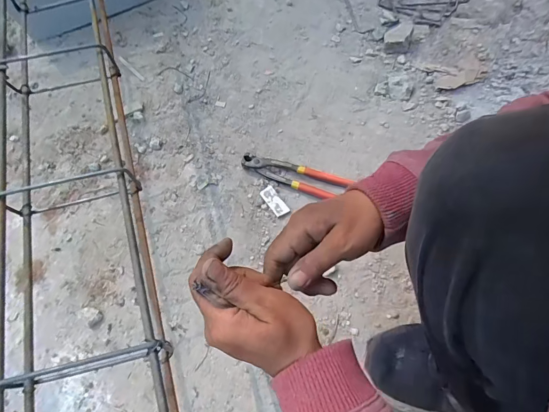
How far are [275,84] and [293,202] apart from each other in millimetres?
267

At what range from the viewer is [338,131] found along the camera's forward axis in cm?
67.4

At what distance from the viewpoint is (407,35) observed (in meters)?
0.733

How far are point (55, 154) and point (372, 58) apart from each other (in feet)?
2.213

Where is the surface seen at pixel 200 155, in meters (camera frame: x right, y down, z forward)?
(-0.139, -0.095, 0.673)

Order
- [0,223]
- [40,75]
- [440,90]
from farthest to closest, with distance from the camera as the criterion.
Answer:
[40,75] → [440,90] → [0,223]

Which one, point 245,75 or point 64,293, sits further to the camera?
point 245,75

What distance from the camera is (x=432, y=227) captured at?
0.201 meters

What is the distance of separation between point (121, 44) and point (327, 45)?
481 millimetres

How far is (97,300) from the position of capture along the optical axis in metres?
0.570

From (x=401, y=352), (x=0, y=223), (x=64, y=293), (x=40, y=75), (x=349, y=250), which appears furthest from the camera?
(x=40, y=75)

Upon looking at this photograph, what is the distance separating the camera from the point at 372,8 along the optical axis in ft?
2.672

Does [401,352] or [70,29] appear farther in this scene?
[70,29]

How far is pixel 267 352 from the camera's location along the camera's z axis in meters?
0.247

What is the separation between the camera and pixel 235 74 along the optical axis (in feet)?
2.503

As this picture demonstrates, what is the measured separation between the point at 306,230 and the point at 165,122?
533mm

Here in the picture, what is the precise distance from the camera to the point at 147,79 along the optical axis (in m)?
0.791

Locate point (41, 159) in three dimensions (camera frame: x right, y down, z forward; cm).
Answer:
(-46.4, -9.3, 71.5)

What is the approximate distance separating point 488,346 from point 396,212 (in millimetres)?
130

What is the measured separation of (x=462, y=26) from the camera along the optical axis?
0.756 m

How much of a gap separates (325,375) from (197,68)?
0.701 m

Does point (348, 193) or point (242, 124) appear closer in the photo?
point (348, 193)

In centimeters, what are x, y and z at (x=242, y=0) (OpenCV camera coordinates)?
(-7.6, -48.7, 84.7)
